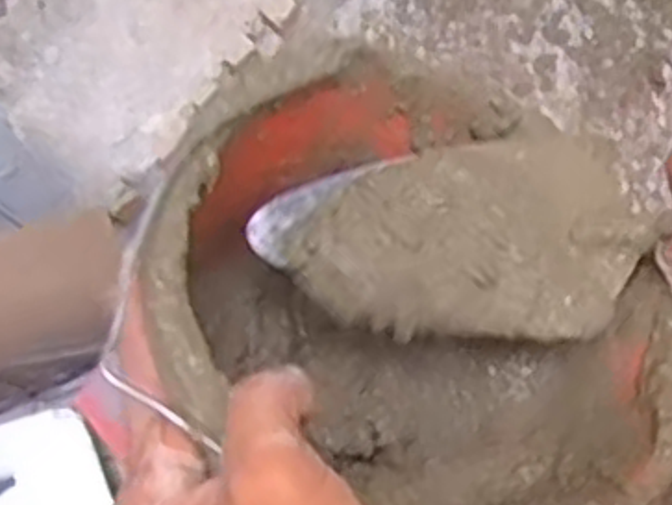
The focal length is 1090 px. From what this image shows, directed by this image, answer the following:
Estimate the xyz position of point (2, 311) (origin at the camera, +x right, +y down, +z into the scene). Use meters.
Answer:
(-0.323, 0.058, 1.062)

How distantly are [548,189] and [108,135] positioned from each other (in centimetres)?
95.2

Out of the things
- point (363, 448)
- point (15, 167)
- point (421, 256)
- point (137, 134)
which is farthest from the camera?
point (137, 134)

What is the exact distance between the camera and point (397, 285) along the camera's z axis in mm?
438

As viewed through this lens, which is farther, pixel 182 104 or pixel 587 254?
pixel 182 104

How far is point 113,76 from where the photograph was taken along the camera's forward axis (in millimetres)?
1367

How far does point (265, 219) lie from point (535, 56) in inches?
40.92

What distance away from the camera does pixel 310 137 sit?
480mm

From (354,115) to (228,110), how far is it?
0.09 m

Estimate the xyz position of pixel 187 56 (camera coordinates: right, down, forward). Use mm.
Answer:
(-185, -244, 1380)

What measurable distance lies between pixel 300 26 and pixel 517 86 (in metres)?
0.29

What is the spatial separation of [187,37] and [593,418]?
101.5 cm

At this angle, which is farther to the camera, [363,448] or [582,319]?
[363,448]

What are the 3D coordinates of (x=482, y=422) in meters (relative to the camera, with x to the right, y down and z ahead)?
(0.071, 0.083, 0.521)

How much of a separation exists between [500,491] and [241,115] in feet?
0.67

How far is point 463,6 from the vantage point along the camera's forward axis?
1.49 meters

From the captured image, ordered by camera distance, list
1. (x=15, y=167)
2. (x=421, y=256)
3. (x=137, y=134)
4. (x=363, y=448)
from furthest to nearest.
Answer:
(x=137, y=134) → (x=15, y=167) → (x=363, y=448) → (x=421, y=256)

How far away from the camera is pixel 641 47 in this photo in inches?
55.15

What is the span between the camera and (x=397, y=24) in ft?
4.87

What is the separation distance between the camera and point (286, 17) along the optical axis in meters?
1.41

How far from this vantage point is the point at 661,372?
47.3 centimetres

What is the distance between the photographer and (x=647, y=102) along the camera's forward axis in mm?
1400

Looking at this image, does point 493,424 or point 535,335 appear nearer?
point 535,335
